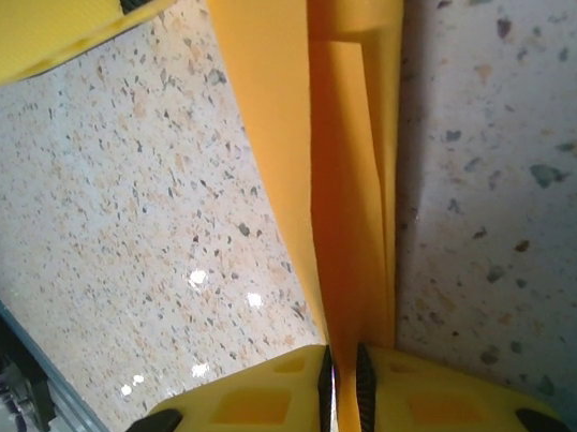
How far away does the paper at pixel column 307, row 20 sit from the point where this was shot, in meters? No need to be exact.
=> approximately 0.07 m
am I lined up on the paper at pixel column 307, row 20 to within 0.04 m
Return a boolean.
=> false
